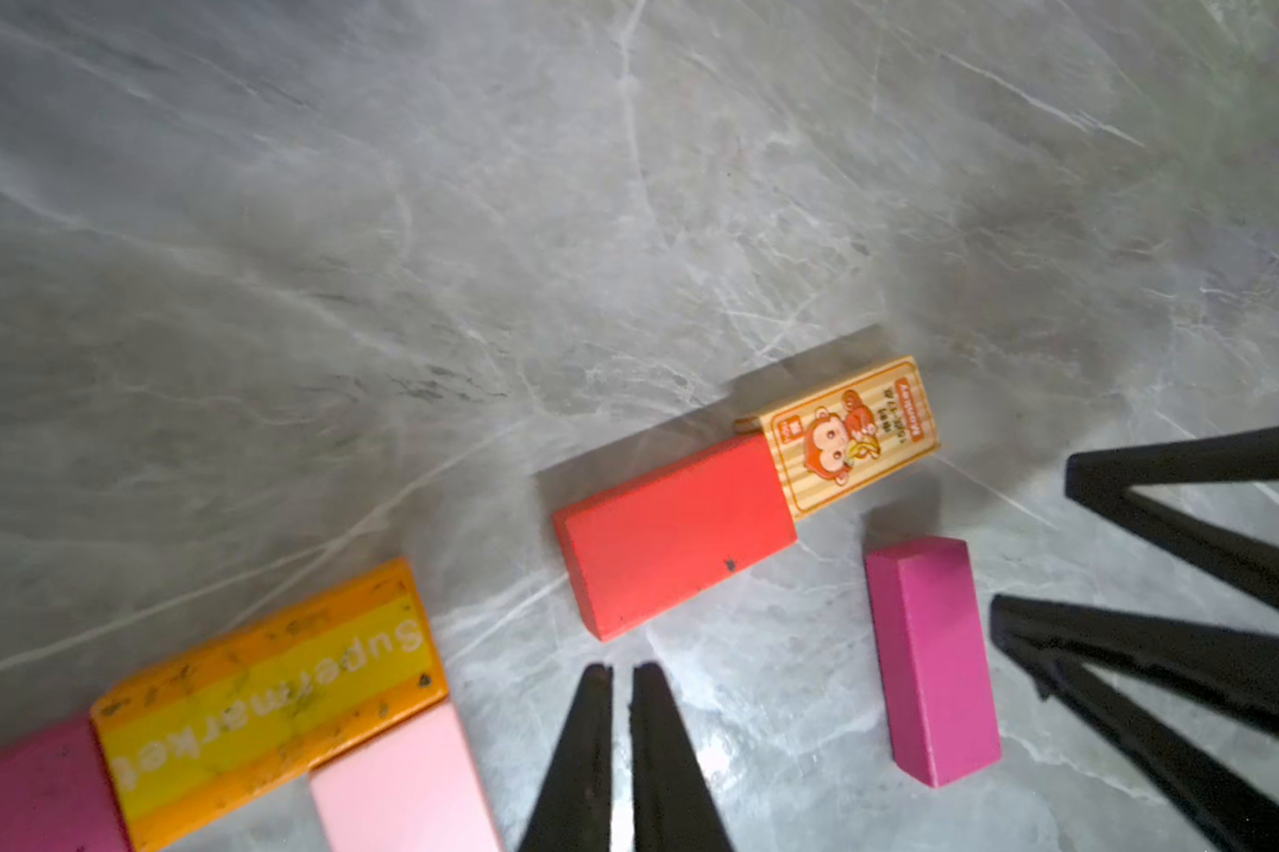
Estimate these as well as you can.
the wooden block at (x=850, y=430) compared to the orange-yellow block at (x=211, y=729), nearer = orange-yellow block
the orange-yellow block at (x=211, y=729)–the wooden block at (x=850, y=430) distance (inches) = 6
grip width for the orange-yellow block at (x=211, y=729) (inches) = 1
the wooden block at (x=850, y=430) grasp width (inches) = 1
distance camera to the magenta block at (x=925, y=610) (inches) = 7
